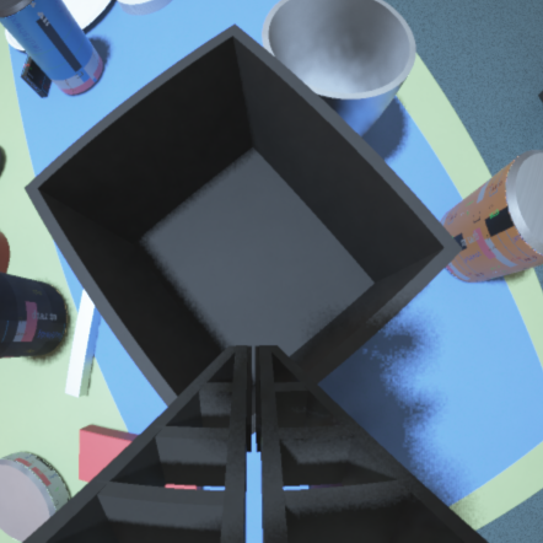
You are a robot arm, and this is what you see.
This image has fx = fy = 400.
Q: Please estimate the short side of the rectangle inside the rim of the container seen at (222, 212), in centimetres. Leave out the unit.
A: 13
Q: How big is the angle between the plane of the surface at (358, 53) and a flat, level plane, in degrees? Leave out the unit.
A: 82
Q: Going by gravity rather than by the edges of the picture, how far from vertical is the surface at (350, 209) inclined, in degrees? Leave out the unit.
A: 0
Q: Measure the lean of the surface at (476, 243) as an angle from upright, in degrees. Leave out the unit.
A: 0
